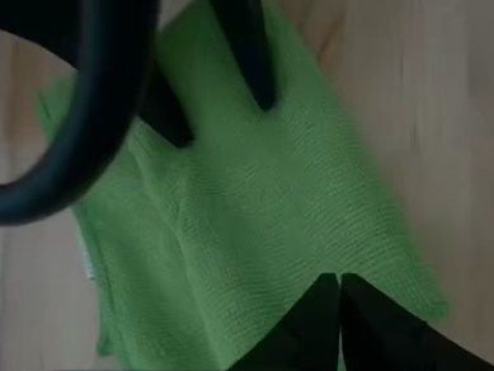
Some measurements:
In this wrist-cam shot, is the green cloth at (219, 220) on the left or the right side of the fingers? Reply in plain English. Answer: To bring the tool in line with the green cloth at (219, 220), nudge it left.
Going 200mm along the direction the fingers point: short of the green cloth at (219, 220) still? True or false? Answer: False.
